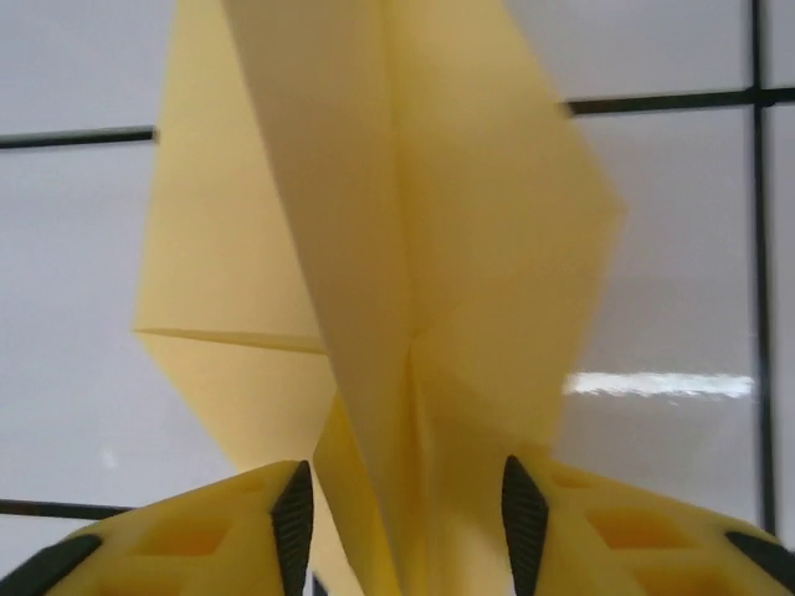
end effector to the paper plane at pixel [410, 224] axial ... 4 cm.
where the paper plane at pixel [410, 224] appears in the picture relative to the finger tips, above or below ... Above.
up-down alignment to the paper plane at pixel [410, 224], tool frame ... 4 cm up.
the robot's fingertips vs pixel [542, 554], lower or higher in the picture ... Higher.
